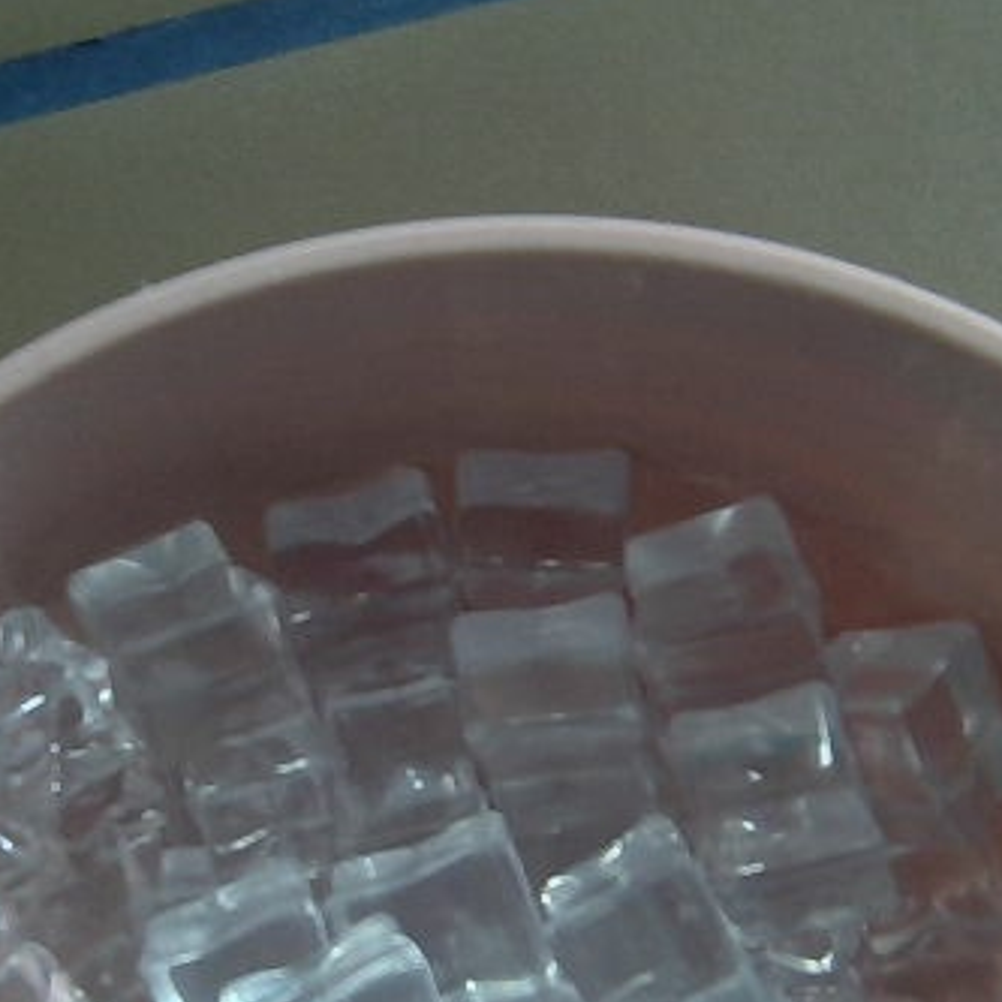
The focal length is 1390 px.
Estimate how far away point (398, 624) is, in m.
0.181
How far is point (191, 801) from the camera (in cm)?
18.0
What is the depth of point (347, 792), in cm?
18.1
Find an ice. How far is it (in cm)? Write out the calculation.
Position in the image: (543, 516)
Edge pixels: (458, 528), (624, 528)
Size in the image = 624 − 458 = 166 px
Real size ≈ 2.2 cm
Distance from the camera = focal length × real size / size in the image = 1390 × 2.2 / 166 = 18.4 cm
